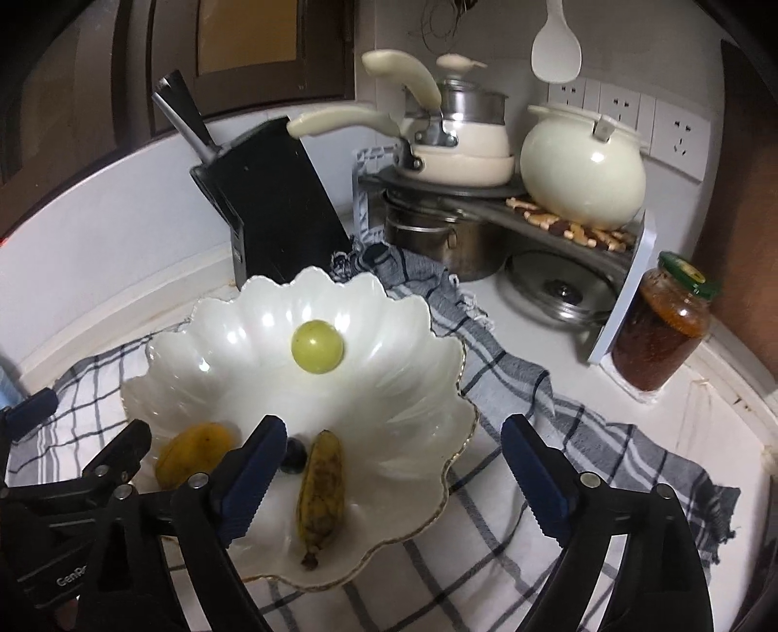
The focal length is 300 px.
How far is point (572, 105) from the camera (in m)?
0.282
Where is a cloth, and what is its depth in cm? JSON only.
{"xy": [511, 379], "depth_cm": 27.6}
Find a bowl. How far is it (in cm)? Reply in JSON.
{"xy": [399, 330], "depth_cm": 27.3}
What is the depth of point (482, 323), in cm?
33.8
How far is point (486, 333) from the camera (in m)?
0.321
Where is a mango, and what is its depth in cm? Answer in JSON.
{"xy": [195, 460], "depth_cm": 16.5}
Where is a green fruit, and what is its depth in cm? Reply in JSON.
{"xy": [317, 345], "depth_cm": 25.9}
